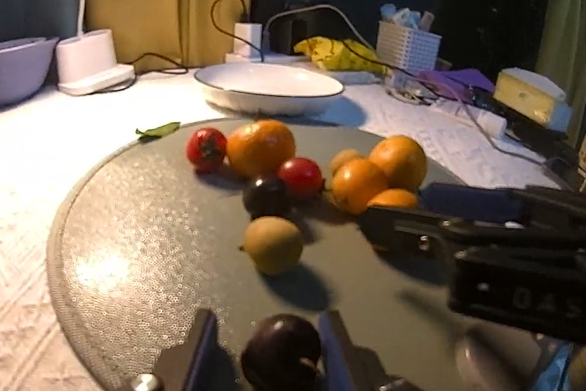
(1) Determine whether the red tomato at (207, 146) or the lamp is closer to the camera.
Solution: the red tomato
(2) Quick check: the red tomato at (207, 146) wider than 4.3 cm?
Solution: no
